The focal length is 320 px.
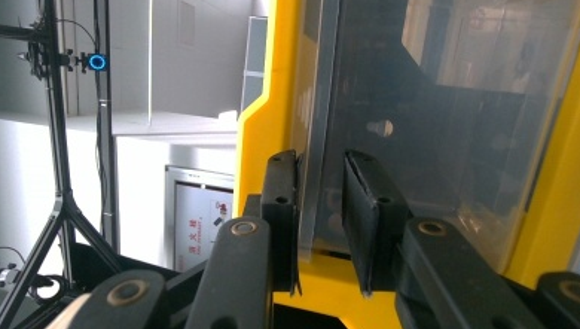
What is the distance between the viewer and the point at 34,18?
1349 millimetres

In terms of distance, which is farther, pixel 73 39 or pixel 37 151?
pixel 37 151

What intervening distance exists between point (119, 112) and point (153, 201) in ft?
2.16

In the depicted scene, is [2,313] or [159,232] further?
[159,232]

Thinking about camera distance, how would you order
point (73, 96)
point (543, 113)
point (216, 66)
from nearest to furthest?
point (543, 113), point (73, 96), point (216, 66)

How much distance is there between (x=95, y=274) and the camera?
55.25 inches

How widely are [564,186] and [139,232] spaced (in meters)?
1.80

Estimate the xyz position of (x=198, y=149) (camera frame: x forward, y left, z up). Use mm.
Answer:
(1478, 420, 69)

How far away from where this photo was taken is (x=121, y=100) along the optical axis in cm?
186.6

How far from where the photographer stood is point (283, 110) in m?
0.10

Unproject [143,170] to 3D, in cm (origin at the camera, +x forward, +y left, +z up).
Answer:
(156.3, 71.3, -2.9)

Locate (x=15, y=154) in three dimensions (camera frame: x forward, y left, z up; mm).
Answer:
(1671, 1442, 55)

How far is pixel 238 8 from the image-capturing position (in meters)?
2.86

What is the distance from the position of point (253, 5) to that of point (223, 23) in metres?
0.55

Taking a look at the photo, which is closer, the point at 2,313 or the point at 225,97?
the point at 2,313

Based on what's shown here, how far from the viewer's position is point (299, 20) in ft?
0.31

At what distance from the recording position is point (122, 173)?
5.233 ft

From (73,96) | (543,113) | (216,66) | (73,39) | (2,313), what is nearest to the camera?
(543,113)

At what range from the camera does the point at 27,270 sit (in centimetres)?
121.9

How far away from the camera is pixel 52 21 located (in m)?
1.12

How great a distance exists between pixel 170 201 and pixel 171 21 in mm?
1300

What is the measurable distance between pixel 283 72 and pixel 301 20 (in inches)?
0.63

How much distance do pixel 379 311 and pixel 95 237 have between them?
5.047 ft
